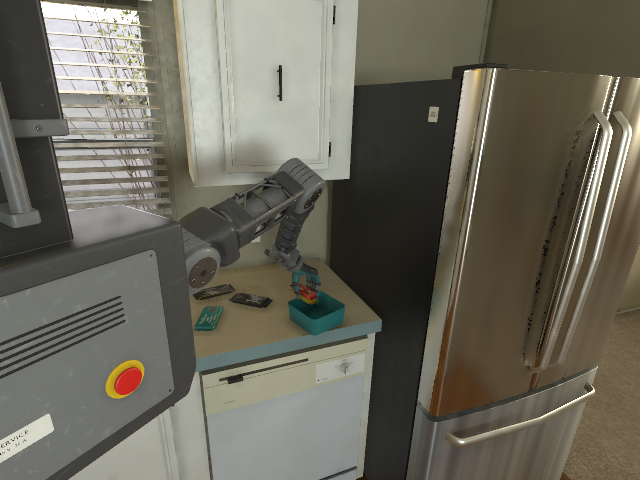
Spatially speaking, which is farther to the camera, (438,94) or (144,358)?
(438,94)

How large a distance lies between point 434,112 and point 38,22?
922mm

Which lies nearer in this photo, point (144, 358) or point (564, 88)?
point (144, 358)

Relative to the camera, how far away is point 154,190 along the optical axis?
1507 mm

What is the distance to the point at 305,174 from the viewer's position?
82.1 cm

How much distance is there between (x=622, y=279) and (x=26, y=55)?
5.615ft

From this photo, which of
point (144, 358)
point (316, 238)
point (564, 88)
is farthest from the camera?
point (316, 238)

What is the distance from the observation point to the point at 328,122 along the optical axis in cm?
139.7

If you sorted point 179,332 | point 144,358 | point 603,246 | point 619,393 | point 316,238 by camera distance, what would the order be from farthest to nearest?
point 619,393 → point 316,238 → point 603,246 → point 179,332 → point 144,358

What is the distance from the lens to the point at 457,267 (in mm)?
1031

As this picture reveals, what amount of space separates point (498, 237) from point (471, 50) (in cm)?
130.6

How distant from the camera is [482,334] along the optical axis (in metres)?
1.14

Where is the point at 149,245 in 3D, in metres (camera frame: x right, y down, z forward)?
(-0.203, 0.007, 0.445)

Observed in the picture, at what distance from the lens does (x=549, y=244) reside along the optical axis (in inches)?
43.41

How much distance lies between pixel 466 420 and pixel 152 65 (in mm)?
1695

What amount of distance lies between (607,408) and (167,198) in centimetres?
270.8

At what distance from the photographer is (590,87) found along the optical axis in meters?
0.96

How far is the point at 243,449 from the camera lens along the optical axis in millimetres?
1370

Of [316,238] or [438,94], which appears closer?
[438,94]

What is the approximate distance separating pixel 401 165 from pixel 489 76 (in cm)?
39.7

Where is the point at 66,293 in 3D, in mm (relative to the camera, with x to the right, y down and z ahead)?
(-256, 54, 378)

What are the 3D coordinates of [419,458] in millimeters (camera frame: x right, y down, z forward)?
(347, 761, 1302)

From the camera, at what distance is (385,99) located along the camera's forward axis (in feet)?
4.14
